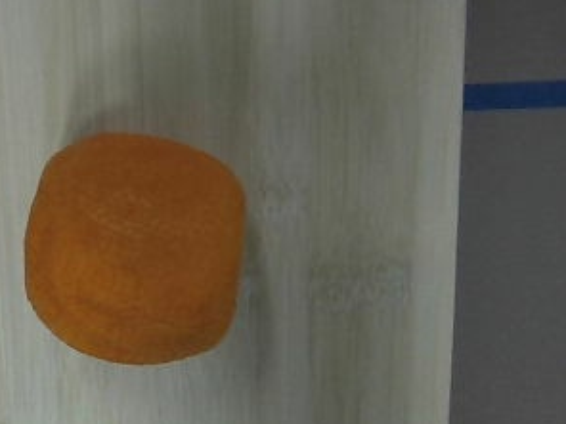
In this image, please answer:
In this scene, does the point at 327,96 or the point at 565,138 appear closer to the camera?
the point at 327,96

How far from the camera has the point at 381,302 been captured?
0.342 metres

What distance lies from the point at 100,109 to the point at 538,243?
0.571 feet

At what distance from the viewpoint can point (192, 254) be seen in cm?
25.3

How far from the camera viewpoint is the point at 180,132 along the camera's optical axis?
0.313 m

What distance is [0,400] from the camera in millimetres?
330

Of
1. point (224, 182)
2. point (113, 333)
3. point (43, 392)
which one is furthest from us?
point (43, 392)

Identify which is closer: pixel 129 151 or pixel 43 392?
pixel 129 151

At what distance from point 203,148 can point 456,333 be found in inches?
4.94

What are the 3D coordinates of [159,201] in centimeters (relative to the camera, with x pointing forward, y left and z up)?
(25.2, 3.5, 0.3)

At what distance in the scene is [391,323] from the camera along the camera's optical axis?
1.132ft

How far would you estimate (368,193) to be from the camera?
1.082 ft

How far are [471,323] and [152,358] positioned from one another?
144mm

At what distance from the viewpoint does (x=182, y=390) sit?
1.114ft

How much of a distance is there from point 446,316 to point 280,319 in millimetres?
63

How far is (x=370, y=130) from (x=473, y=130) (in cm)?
4.1

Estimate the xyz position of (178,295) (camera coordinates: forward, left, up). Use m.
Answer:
(0.253, 0.030, -0.024)

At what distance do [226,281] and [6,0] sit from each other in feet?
0.409

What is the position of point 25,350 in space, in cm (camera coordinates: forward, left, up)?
(32.6, 9.6, -5.2)

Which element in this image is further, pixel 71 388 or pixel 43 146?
pixel 71 388

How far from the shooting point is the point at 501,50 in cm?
33.2

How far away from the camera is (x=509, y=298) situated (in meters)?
0.359

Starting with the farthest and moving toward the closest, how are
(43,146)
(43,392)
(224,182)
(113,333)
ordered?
(43,392)
(43,146)
(224,182)
(113,333)
